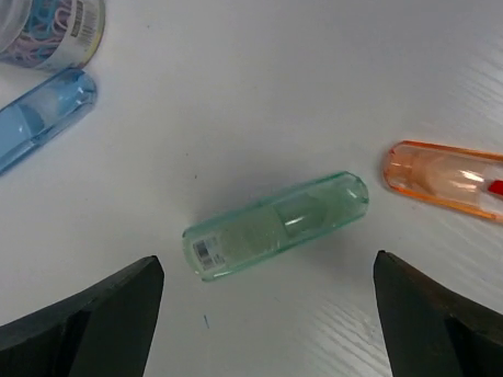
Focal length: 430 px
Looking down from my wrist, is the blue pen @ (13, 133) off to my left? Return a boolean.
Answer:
True
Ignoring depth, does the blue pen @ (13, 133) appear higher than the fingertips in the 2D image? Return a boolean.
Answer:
True
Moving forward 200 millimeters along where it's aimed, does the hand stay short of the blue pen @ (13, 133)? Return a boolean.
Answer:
False
